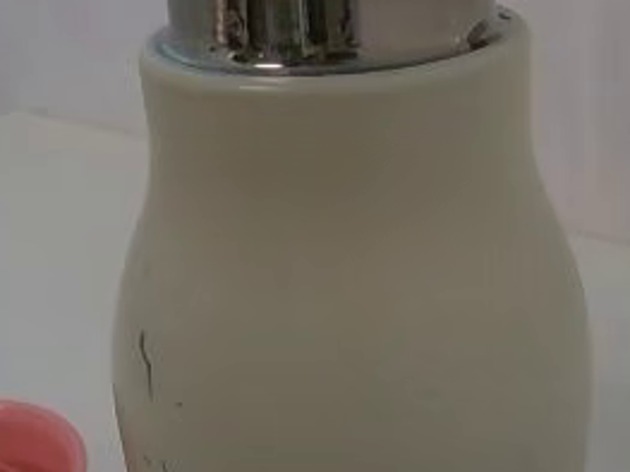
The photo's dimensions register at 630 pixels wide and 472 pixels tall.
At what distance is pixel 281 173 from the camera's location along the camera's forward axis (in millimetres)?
103

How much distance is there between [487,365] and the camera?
112 millimetres

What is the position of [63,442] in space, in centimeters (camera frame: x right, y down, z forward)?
(-6.4, 5.3, 24.0)

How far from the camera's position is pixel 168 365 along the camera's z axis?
0.116 metres

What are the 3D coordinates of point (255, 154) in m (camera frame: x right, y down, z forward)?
(-0.007, -0.009, 0.103)

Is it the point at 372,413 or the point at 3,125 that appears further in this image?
the point at 3,125

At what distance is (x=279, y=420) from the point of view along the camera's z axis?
4.36 inches

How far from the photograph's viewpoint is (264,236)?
10.6 cm

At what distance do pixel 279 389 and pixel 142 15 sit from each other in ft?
1.722

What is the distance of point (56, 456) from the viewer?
0.245 metres

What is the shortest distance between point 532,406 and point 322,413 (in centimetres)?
2.8

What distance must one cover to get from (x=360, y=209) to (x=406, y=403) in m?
0.024

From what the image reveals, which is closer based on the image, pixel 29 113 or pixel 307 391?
pixel 307 391

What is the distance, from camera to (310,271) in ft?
0.348

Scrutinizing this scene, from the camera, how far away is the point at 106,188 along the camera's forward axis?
60.3 cm

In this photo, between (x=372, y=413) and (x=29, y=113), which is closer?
(x=372, y=413)

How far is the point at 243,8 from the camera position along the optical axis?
0.332 ft

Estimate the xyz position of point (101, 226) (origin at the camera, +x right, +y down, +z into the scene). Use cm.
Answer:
(-12.4, -0.6, 55.2)

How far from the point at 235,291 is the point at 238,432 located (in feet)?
0.058

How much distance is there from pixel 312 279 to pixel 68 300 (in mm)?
393
